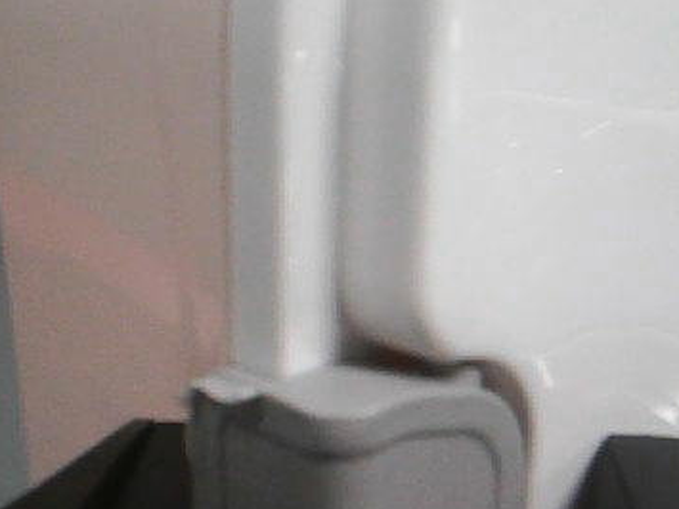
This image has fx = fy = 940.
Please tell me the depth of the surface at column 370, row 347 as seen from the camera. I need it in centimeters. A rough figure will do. 9 centimetres or so.
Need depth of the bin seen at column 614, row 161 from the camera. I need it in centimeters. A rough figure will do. 10 centimetres from the camera.
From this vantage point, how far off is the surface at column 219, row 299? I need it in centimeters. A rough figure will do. That's 9 centimetres.
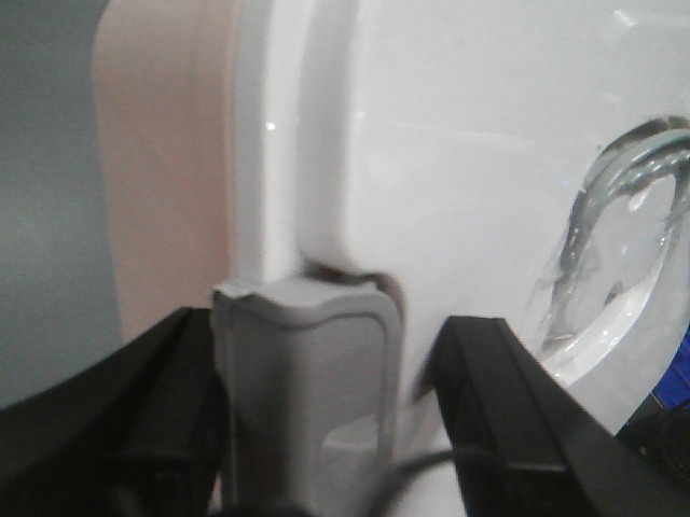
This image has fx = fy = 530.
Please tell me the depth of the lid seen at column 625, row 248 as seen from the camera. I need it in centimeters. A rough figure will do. 19 centimetres or so.
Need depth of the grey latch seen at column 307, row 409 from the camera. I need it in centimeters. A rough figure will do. 9 centimetres from the camera.
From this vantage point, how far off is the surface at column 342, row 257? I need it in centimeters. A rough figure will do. That's 9 centimetres.
